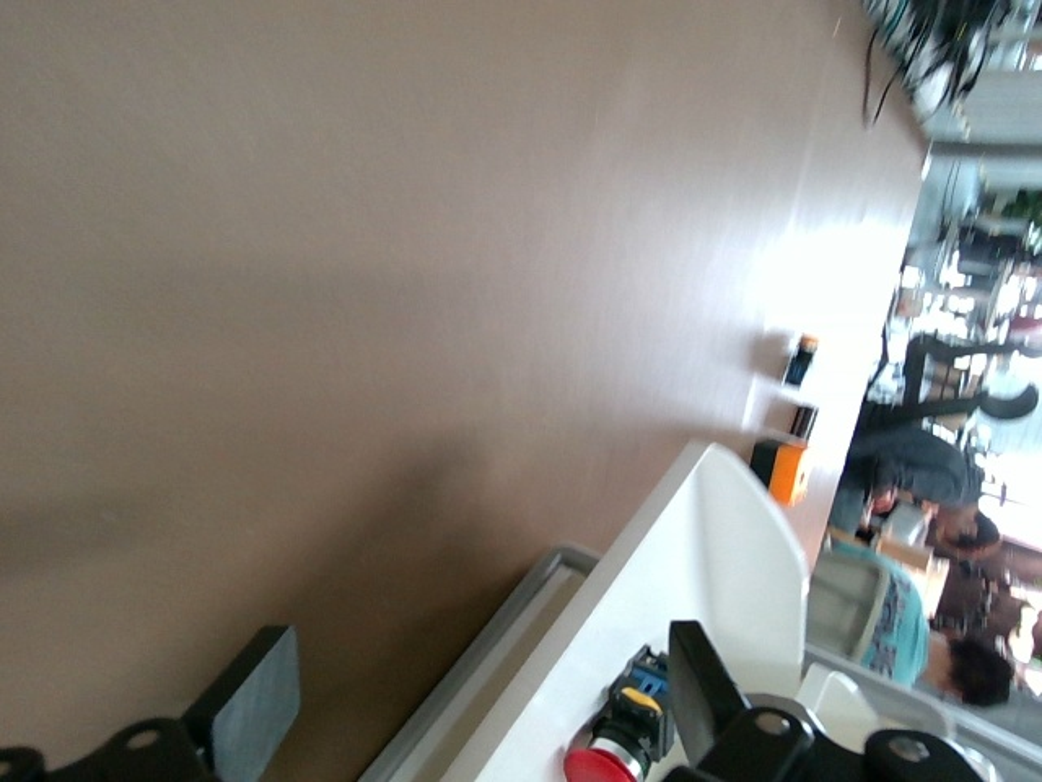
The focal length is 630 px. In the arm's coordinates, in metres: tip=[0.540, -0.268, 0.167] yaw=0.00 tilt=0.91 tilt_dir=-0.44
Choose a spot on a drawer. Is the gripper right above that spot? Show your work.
Drawer: at (733, 538)
Spot straight below the gripper: (195, 443)
Gap right in the image ≈ 0.205 m
Gap up in the image ≈ -0.096 m
Image right, in the arm's axes = (cos(yaw), sin(yaw)) = (cos(0.00), sin(0.00)) = (1.000, 0.000)
Image up, in the arm's axes = (-sin(yaw), cos(yaw)) = (0.000, 1.000)
Move = gap right × image right + gap up × image up = 0.205 × (1.000, 0.000) + (-0.096) × (0.000, 1.000) = (0.205, -0.096) m
Target = tip + move = (0.540, -0.268) + (0.205, -0.096) = (0.745, -0.364) m
Length of the move = √(0.205² + (-0.096)²) = 0.226 m
Lined up (within 0.02 m)? 0.226 ≥ 0.02, so no
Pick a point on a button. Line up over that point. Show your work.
Button: at (619, 742)
Spot straight below the gripper: (195, 443)
Gap right in the image ≈ 0.078 m
Gap up in the image ≈ -0.125 m
Image right, in the arm's axes = (cos(yaw), sin(yaw)) = (cos(0.00), sin(0.00)) = (1.000, 0.000)
Image up, in the arm's axes = (-sin(yaw), cos(yaw)) = (0.000, 1.000)
Move = gap right × image right + gap up × image up = 0.078 × (1.000, 0.000) + (-0.125) × (0.000, 1.000) = (0.078, -0.125) m
Target = tip + move = (0.540, -0.268) + (0.078, -0.125) = (0.618, -0.393) m
Length of the move = √(0.078² + (-0.125)²) = 0.147 m
Lined up already (within 0.02 m)? 0.147 ≥ 0.02, so no
